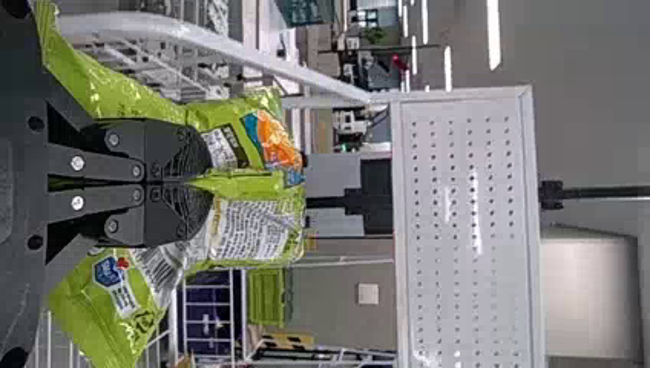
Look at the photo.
**i need the depth for point <566, 310>
I need it in cm. Number only.**
194

**For point <387, 278> and point <483, 270>, how much farther from the camera is the first? I need it in cm. Number only.**
165

**Work out whether point <334, 246> or point <486, 140> is the more distant one.**
point <334, 246>

